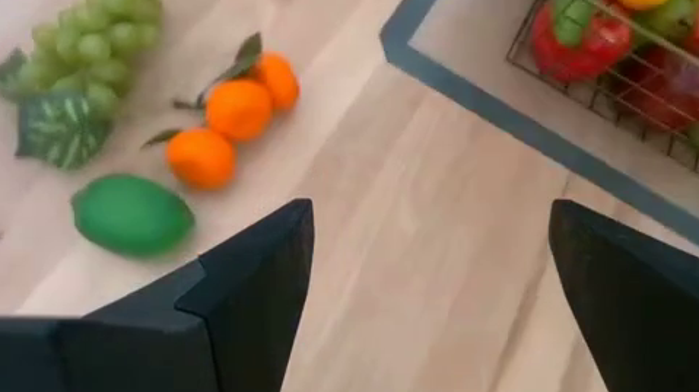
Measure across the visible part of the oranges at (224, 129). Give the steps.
True size ≈ 10.8 cm
Edge pixels: (181, 181), (285, 59)
Apparent size = √((285 - 181)² + (181 - 59)²) = 160 px
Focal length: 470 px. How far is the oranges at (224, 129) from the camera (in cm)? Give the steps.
Depth = focal length × true size / apparent size = 470 × 10.8 / 160 = 31.7 cm
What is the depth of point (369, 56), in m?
0.405
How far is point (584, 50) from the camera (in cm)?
38.4
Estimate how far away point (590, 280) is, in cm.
8.8
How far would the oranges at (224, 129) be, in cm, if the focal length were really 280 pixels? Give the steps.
Depth = focal length × true size / apparent size = 280 × 10.8 / 160 = 18.9 cm
